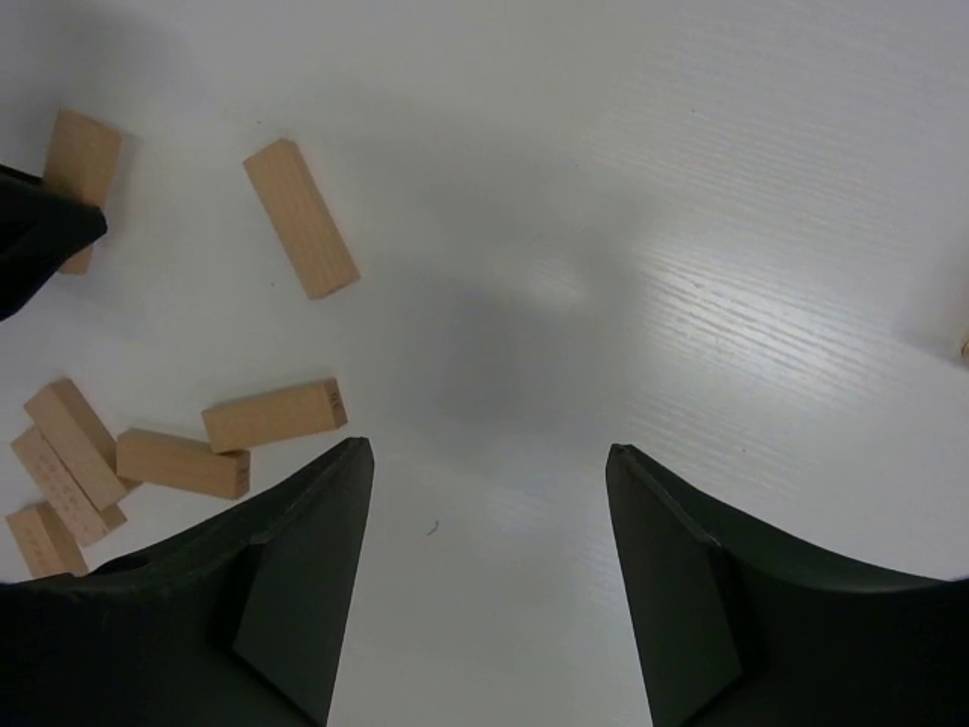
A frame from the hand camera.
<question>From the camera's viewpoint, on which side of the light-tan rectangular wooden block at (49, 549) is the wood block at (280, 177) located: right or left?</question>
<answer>right</answer>
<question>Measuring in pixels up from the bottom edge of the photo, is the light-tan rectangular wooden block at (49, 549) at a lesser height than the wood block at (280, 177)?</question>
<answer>yes</answer>
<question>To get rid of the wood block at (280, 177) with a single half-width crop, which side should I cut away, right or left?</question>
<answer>left</answer>
